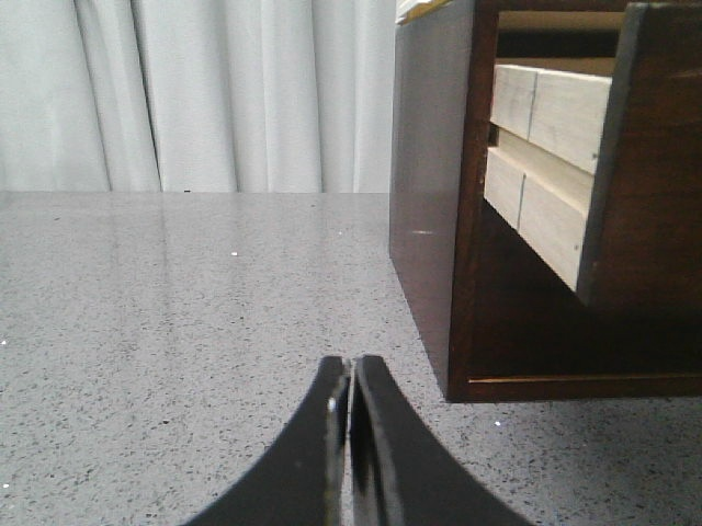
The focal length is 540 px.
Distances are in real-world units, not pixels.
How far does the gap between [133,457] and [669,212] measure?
24.3cm

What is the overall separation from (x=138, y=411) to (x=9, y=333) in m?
0.149

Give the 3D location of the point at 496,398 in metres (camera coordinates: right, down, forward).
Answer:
(0.079, 0.086, 0.298)

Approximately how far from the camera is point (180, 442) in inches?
10.48

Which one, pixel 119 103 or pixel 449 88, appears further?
pixel 119 103

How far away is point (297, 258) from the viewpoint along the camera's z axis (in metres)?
0.513

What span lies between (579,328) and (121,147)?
650 millimetres

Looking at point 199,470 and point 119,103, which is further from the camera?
point 119,103

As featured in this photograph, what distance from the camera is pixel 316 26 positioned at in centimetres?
68.8

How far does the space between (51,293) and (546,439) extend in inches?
14.92

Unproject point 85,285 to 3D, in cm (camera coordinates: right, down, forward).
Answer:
(-22.0, 3.6, 44.9)

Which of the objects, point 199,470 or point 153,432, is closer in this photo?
point 199,470

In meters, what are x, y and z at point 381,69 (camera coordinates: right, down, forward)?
(0.038, -0.221, 0.698)

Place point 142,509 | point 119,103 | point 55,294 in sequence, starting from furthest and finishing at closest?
1. point 119,103
2. point 55,294
3. point 142,509

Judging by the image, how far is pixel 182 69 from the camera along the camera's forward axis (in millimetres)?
696

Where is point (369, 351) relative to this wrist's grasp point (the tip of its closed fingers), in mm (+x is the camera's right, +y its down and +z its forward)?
(12, 38, 233)

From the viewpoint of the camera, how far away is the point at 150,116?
0.733 m

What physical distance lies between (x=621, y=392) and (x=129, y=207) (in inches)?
22.90

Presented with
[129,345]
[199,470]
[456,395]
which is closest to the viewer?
[199,470]

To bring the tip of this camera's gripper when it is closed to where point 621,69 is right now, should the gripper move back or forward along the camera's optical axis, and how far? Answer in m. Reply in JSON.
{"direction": "forward", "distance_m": 0.019}

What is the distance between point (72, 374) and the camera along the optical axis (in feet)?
1.059

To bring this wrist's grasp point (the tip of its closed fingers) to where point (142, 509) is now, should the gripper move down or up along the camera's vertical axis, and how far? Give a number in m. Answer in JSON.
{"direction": "down", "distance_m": 0.078}

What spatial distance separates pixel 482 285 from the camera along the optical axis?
0.278 meters

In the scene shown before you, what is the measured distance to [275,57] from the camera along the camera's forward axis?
0.687m

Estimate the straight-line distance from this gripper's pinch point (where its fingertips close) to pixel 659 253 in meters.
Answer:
0.093

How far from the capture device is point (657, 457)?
25.7 cm

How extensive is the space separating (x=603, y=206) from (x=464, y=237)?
12.5cm
